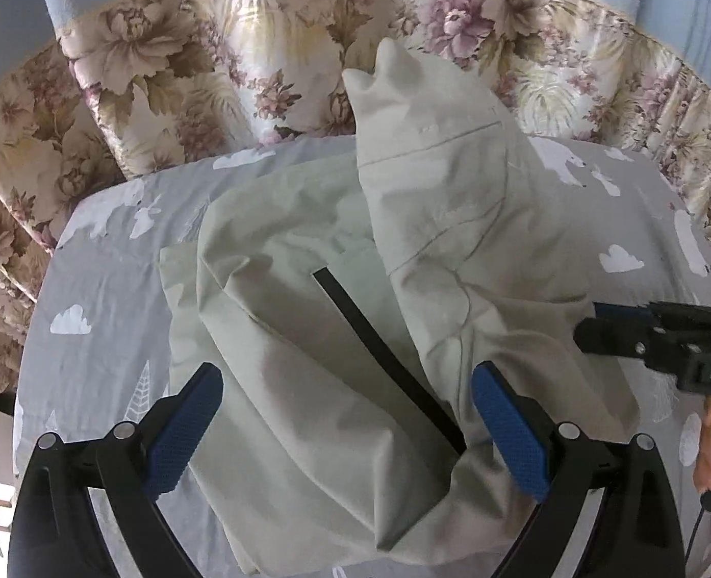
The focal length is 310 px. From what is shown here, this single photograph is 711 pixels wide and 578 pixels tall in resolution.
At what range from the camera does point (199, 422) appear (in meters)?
0.089

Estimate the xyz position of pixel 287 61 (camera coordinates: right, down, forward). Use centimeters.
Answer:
(-6.9, -23.7, 26.1)

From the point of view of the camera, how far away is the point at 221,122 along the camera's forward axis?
39.0cm

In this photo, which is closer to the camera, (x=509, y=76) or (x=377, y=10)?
(x=377, y=10)

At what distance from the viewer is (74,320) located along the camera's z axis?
0.749 ft

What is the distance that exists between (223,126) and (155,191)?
0.156m

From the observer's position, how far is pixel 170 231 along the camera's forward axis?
279 millimetres

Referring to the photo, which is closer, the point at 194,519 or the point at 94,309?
the point at 194,519

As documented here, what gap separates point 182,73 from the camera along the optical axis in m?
0.300

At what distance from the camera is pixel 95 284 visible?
249mm

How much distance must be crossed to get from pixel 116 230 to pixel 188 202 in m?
0.102

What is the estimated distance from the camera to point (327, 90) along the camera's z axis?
324 millimetres

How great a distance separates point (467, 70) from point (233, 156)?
1.058 feet

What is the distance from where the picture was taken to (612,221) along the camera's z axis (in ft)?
0.929

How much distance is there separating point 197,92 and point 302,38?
189mm

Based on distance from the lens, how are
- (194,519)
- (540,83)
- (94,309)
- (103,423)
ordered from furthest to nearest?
(540,83), (94,309), (103,423), (194,519)

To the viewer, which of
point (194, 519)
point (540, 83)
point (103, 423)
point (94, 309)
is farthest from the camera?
point (540, 83)

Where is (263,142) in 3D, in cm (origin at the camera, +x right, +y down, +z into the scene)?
(-11.5, -18.4, 35.5)

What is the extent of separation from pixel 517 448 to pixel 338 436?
2.75 inches

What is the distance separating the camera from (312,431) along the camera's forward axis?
0.116 meters

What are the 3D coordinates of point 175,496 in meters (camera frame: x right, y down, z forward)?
(-0.125, 0.149, 0.160)

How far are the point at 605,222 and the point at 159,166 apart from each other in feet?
1.881

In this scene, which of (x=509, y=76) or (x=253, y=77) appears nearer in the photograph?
(x=253, y=77)
